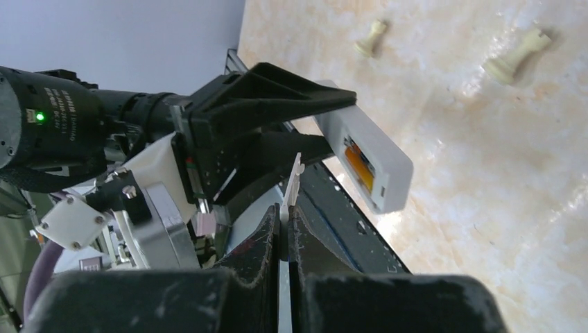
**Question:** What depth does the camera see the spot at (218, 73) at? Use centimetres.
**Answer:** 77.1 centimetres from the camera.

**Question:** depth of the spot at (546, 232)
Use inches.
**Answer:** I'd say 8.5 inches.

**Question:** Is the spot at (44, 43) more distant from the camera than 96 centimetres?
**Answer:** Nope.

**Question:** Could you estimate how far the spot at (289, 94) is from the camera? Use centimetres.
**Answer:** Close to 21.5 centimetres.

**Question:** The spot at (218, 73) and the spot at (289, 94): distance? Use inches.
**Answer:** Roughly 24.4 inches.

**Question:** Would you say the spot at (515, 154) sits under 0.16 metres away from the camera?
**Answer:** Nope.

